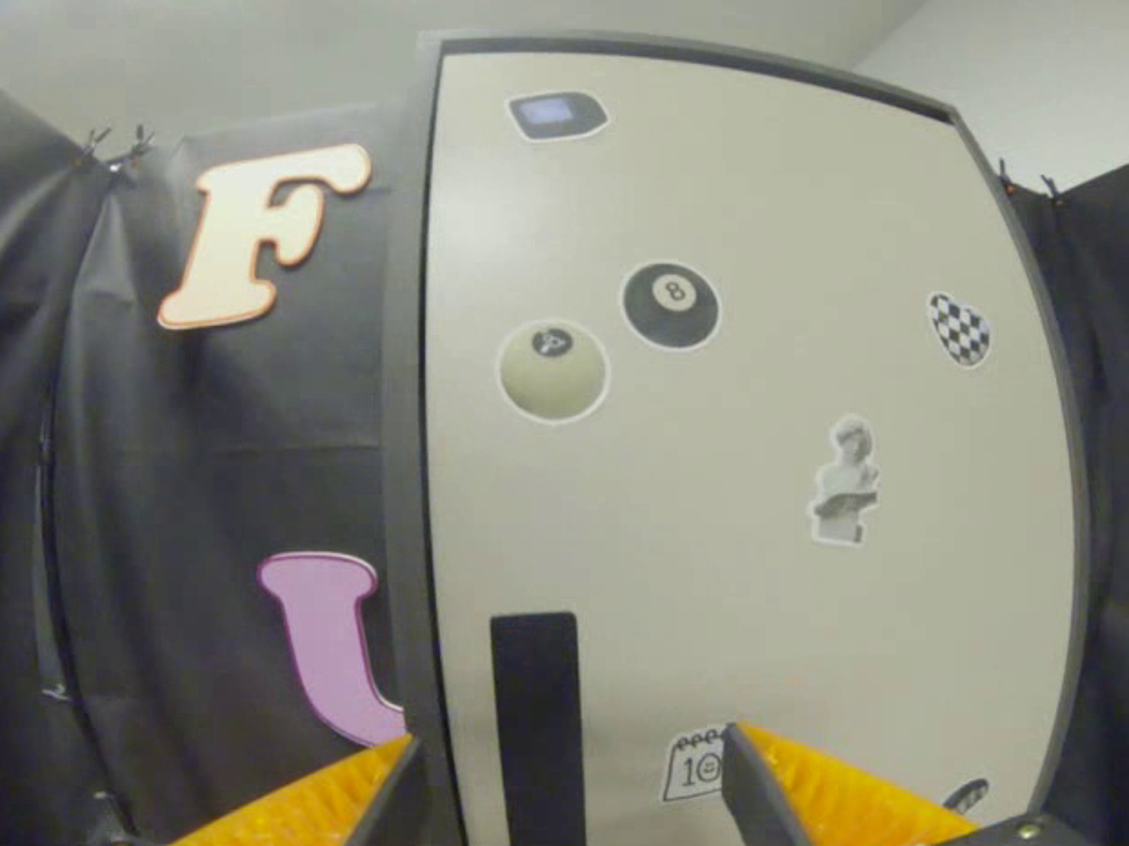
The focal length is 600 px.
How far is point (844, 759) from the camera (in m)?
0.22
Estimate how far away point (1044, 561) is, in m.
0.24
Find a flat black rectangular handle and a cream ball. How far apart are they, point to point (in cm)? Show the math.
Flat black rectangular handle: pixel (539, 755), depth ≈ 20.0 cm
Cream ball: pixel (553, 368), depth ≈ 21.5 cm
Difference across the image ≈ 16.3 cm
Depth difference = 21.5 - 20.0 = 1.5 cm
Total distance = √(difference across the image² + depth difference²) = √(16.3² + 1.5²) = 16.4 cm
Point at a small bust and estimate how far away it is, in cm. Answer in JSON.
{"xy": [846, 483], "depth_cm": 22.6}
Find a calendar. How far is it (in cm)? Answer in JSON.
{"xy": [693, 766], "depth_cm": 20.9}
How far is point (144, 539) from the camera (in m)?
0.53
